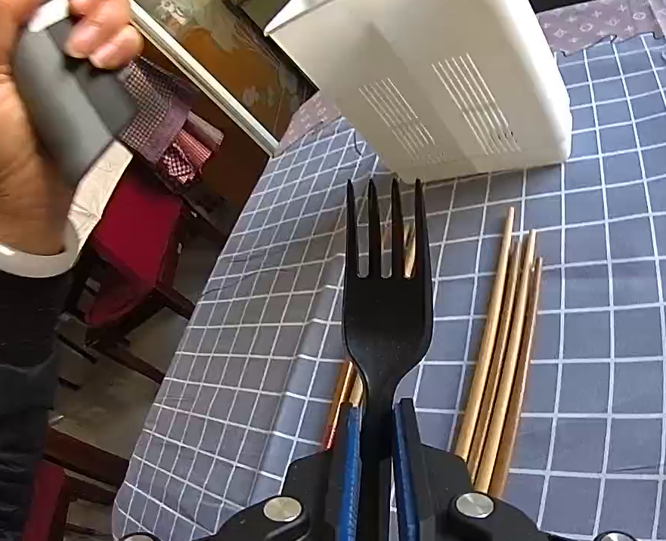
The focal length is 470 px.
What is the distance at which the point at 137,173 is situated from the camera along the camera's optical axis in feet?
4.717

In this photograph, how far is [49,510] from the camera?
3.617ft

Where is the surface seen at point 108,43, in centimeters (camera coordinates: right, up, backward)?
(-9.1, 9.2, -15.6)

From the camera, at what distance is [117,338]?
1519 mm

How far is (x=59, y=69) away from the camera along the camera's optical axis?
14.8cm

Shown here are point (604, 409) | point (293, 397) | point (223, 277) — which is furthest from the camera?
point (223, 277)

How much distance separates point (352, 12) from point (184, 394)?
331mm

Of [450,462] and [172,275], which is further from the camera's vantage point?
[172,275]

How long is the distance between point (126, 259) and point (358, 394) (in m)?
1.196

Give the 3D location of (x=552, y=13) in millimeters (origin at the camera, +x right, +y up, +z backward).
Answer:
(210, 261, -373)

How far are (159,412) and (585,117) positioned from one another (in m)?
0.429

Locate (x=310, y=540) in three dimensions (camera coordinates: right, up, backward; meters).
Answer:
(-0.005, -0.047, -0.072)

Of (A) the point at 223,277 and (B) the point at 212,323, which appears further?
(A) the point at 223,277

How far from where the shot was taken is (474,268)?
0.269 metres

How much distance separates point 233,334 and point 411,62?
0.260 m

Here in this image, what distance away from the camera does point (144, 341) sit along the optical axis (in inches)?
83.74

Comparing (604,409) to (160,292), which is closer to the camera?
(604,409)

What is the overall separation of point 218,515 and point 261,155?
1.288 meters

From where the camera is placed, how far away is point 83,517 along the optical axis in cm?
171.0

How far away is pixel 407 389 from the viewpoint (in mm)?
252

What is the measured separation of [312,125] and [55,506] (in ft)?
4.425

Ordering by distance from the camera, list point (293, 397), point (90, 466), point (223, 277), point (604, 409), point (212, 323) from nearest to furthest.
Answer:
1. point (604, 409)
2. point (293, 397)
3. point (212, 323)
4. point (223, 277)
5. point (90, 466)

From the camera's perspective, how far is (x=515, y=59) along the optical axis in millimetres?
215
